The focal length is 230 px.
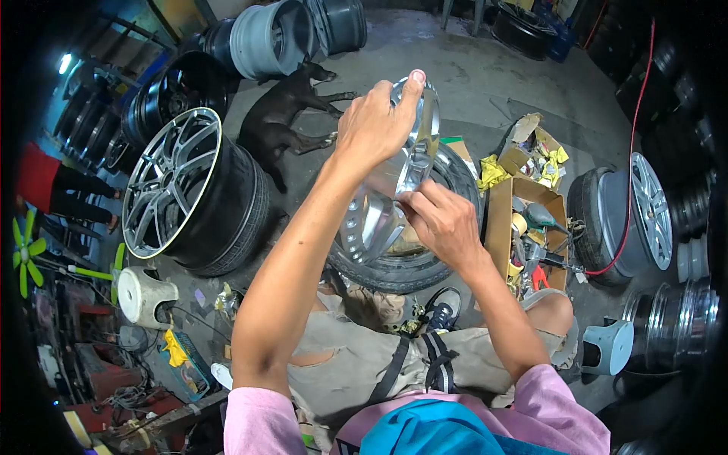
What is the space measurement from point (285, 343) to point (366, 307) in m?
0.48

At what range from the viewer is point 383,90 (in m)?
0.23

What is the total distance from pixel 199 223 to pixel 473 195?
0.81 m

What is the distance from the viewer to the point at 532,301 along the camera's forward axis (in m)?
0.41

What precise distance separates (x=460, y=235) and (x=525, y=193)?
689 millimetres

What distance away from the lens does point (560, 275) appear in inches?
23.87

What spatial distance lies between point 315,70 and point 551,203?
4.144 ft

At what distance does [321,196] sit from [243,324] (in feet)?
0.47

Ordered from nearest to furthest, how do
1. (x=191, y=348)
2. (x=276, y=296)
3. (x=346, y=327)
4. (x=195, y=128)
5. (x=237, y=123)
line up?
(x=276, y=296), (x=346, y=327), (x=195, y=128), (x=191, y=348), (x=237, y=123)

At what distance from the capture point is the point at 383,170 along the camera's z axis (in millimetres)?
358

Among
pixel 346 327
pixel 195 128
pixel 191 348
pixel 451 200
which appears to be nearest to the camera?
pixel 451 200

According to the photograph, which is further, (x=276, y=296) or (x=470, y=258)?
(x=470, y=258)

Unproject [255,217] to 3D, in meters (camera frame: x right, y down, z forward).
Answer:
(-0.391, -0.067, 0.727)

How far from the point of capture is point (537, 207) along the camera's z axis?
66.0cm

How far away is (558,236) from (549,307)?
19.63 inches

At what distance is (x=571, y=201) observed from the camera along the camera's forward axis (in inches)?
28.68

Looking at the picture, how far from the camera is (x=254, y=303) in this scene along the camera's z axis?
189 mm

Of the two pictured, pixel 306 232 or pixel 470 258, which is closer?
pixel 306 232

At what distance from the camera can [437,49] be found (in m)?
1.02

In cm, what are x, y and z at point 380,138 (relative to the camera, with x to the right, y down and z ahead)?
(1.0, -9.4, 21.0)

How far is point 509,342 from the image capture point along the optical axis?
0.29 metres

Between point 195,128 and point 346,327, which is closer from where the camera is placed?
point 346,327

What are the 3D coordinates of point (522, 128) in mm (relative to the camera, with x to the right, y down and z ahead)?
(627, -446, 734)
